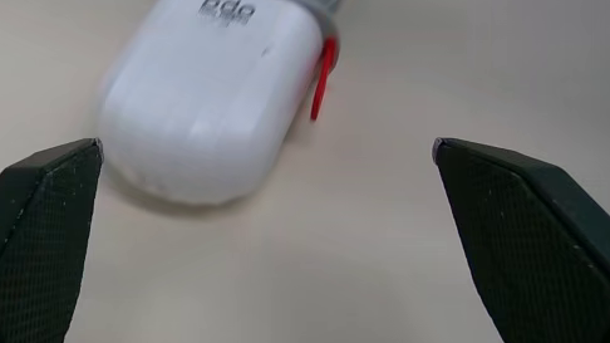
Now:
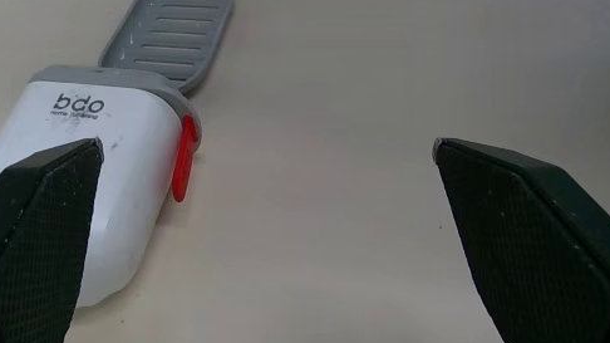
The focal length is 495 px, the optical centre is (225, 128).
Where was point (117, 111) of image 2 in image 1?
[267, 18]
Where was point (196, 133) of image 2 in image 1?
[334, 55]
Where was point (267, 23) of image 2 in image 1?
out of view
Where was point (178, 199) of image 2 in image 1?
[313, 117]
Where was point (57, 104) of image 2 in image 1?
[205, 4]
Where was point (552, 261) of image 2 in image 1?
on the gripper
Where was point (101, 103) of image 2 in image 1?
[251, 8]
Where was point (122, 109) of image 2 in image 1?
[272, 18]
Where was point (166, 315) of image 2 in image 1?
[287, 228]
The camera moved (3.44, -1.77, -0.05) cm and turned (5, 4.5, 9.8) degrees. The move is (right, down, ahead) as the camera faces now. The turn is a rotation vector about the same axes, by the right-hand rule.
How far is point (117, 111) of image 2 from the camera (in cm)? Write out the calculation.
Same point in image 1: (267, 18)
Lens distortion: small
With the camera's turn undone = (267, 18) rotated by (-5, -4.5, -9.8) degrees = (213, 60)
Disparity in x = 213 - 117 = 96 px
Pixels from centre = 213 - 225 = -12 px
Depth = (focal length * move right - pixels from centre * move ahead) / disparity = (495 * 3.44 - (-12) * (-0.05)) / 96 = (1702.8 - 0.6) / 96 = 1702.2 / 96 = 17.7 cm
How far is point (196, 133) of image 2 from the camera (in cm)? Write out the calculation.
Same point in image 1: (334, 55)
Lens distortion: small
With the camera's turn undone = (334, 55) rotated by (-5, -4.5, -9.8) degrees = (283, 85)
Disparity in x = 283 - 196 = 87 px
Pixels from centre = 283 - 225 = 58 px
Depth = (focal length * move right - pixels from centre * move ahead) / disparity = (495 * 3.44 - 58 * (-0.05)) / 87 = (1702.8 - (-2.9)) / 87 = 1705.7 / 87 = 19.6 cm
